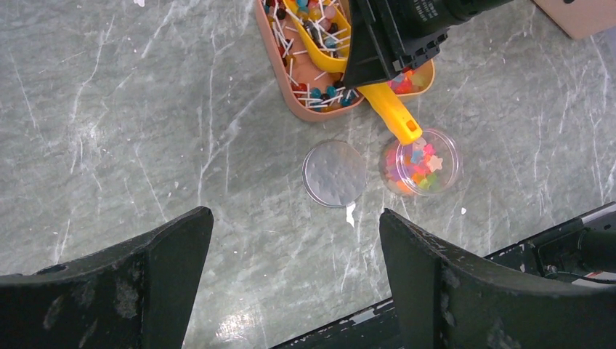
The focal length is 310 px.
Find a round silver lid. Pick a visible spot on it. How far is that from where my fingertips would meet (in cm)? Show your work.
Where the fingertips would meet: pixel (294, 213), depth ≈ 14.9 cm
Round silver lid: pixel (334, 165), depth ≈ 40.4 cm
Forward = object depth - fingertip depth = 40.4 - 14.9 = 25.5 cm
Right of the fingertips ≈ 4.1 cm
Down from the fingertips ≈ -3.2 cm
Straight-line distance = sqrt(forward^2 + right^2 + down^2) = sqrt(25.5^2 + 4.1^2 + (-3.2)^2) = 26.0 cm
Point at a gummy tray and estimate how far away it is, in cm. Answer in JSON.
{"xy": [306, 72], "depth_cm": 40.1}
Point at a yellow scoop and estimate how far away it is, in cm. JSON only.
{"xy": [386, 103], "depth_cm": 34.2}
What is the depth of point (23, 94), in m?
0.327
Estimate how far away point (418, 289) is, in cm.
9.7
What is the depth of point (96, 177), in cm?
33.5
